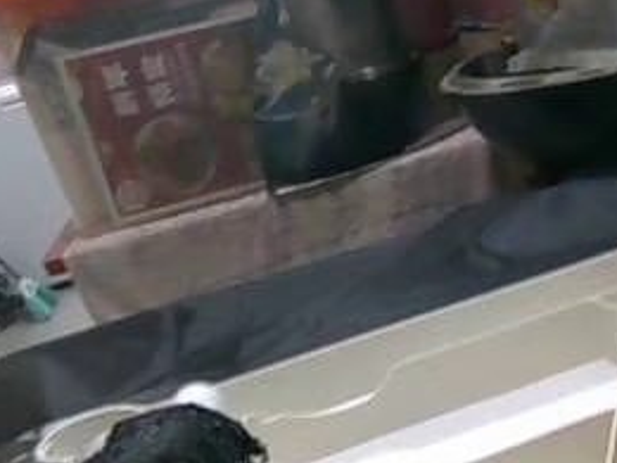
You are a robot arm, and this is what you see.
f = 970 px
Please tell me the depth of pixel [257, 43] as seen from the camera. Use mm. About 1107 mm
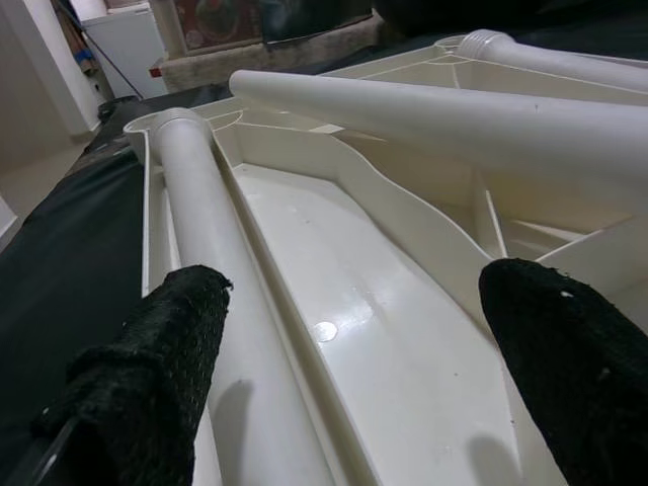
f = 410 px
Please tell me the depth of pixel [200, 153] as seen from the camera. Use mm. About 282 mm
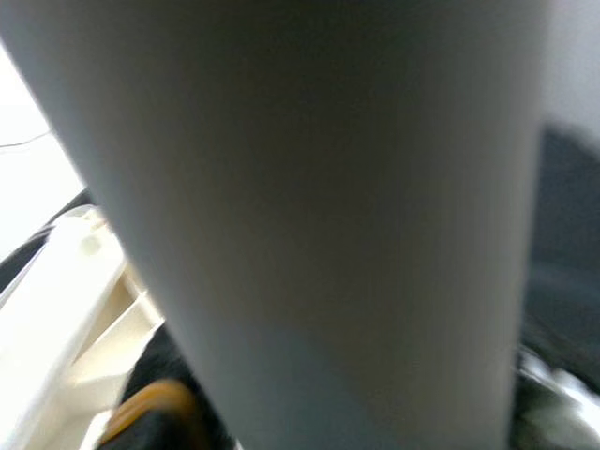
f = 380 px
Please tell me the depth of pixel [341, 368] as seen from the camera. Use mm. About 62 mm
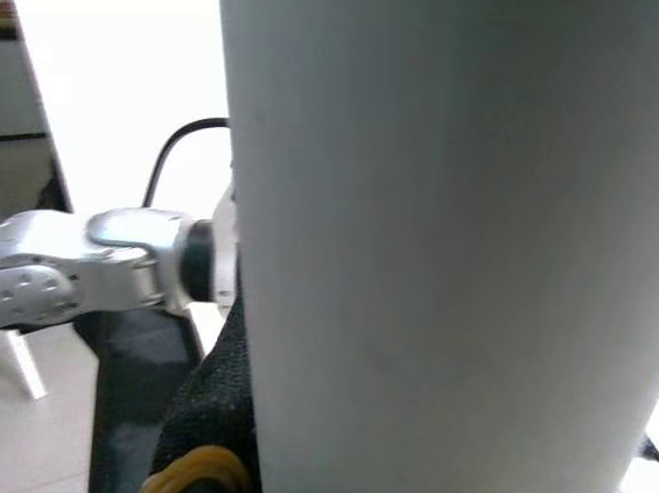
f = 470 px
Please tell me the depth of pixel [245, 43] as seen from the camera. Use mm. About 52 mm
